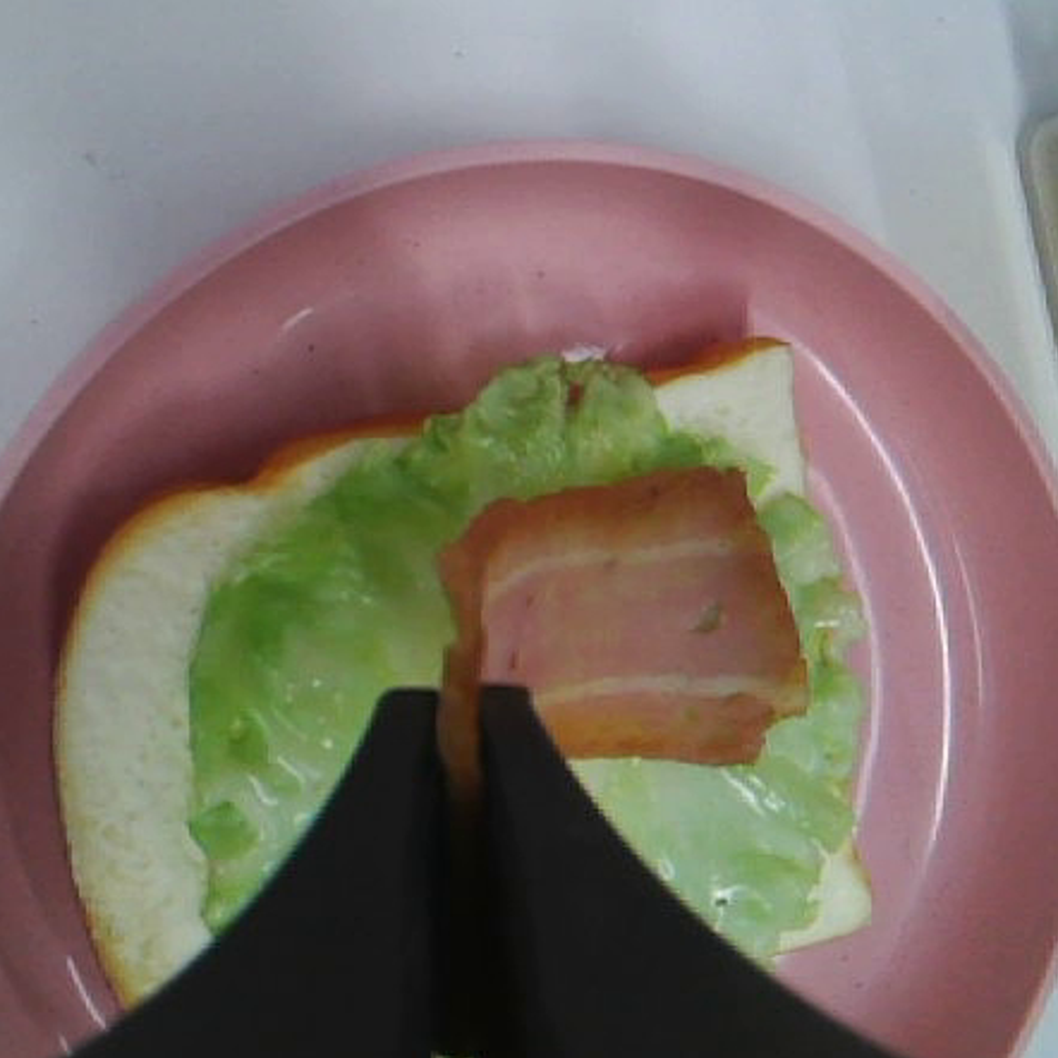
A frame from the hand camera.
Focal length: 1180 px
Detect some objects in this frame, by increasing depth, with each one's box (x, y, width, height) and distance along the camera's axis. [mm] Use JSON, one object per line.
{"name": "white bread slice", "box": [55, 342, 814, 663], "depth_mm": 174}
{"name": "green lettuce leaf", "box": [189, 357, 673, 600], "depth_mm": 178}

